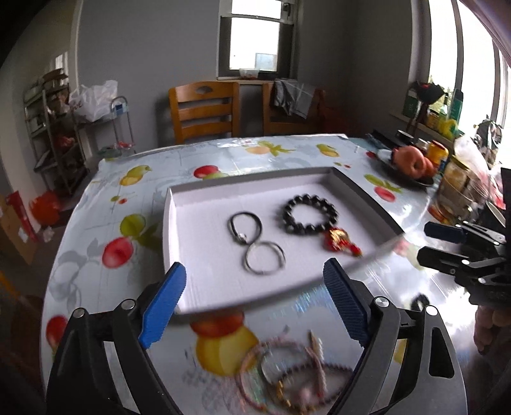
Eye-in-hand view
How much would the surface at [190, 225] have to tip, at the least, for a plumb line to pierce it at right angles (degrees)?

0°

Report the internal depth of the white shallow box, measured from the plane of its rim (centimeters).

3.2 cm

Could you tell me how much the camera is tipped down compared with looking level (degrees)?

39°

